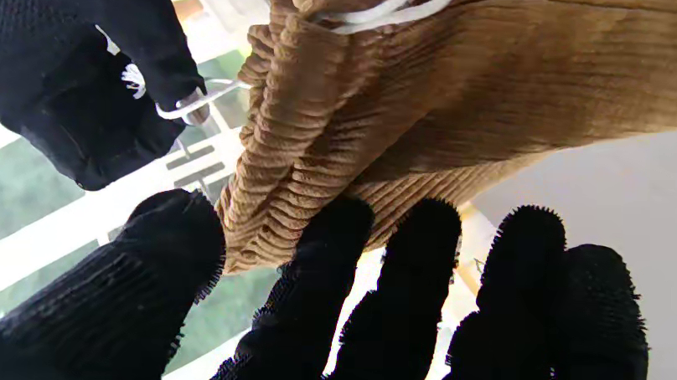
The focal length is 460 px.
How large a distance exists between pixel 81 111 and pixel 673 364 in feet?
1.475

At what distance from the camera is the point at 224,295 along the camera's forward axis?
519 mm

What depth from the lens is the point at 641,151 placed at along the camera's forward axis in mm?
290

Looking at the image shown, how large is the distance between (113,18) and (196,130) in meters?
0.517

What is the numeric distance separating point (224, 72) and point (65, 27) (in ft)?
2.022

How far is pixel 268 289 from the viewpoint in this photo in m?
0.517

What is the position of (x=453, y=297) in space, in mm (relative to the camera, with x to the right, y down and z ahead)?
(120, 113, 492)

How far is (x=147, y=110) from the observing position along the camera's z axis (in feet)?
0.613

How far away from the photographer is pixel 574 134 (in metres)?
0.127

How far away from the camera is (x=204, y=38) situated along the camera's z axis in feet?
2.671

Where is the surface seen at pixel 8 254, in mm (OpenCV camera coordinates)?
(-429, 83, 574)

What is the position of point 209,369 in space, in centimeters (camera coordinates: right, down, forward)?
(-13.7, 19.0, 48.2)

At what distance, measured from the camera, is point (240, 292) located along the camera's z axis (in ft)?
1.701

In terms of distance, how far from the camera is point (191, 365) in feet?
1.594

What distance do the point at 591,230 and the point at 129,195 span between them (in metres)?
0.534

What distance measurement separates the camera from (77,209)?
1.974 ft
